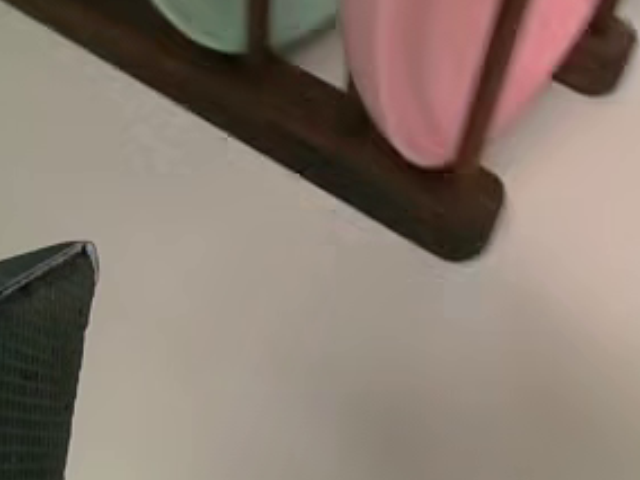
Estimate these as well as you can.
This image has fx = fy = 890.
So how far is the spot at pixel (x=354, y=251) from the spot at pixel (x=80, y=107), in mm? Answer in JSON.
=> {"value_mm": 109}
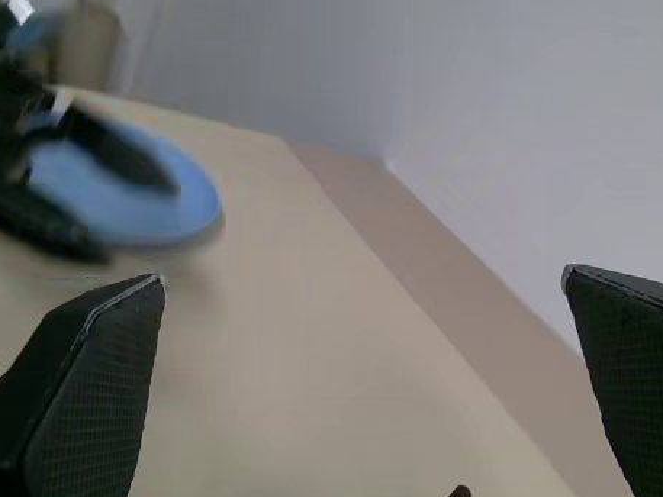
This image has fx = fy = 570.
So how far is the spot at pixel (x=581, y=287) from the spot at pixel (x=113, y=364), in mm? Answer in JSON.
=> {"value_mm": 74}
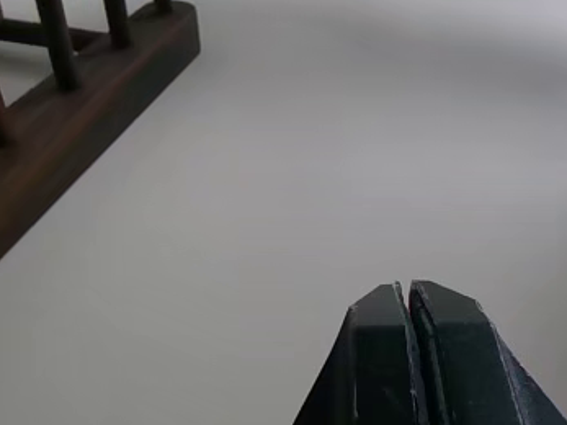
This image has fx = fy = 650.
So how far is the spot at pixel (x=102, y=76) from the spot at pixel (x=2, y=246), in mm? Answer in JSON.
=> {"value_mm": 78}
